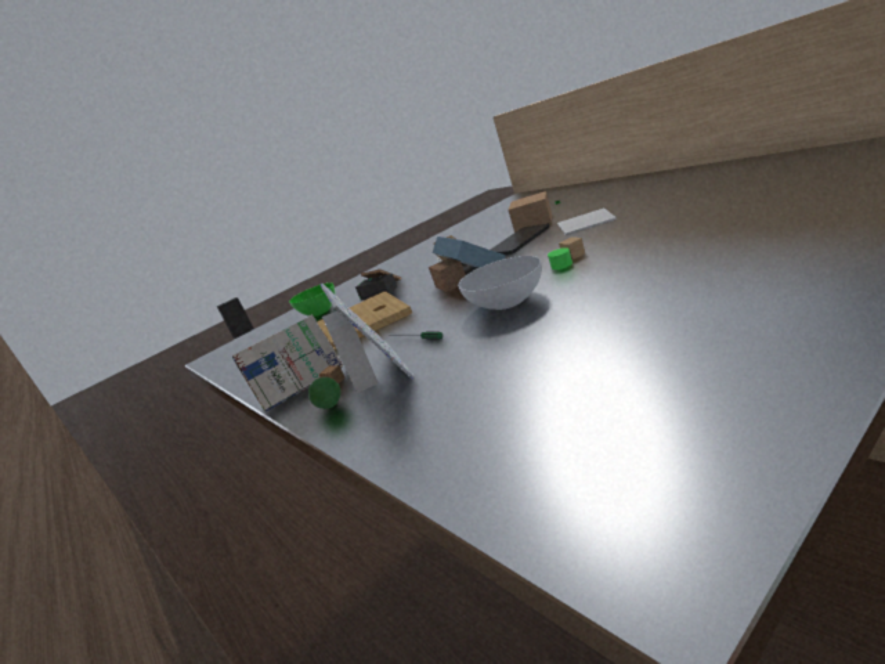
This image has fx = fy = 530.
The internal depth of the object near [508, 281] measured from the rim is 4.5 centimeters.
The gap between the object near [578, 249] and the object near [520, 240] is 15.3 centimeters.
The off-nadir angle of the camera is 69 degrees.
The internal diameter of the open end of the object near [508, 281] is 13.1 centimeters.
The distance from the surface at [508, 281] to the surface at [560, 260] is 9.9 centimeters.
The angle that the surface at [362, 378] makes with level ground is 90 degrees.
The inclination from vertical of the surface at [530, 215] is 0 degrees.
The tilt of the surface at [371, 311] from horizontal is 2 degrees.
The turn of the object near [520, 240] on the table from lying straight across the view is 49 degrees.
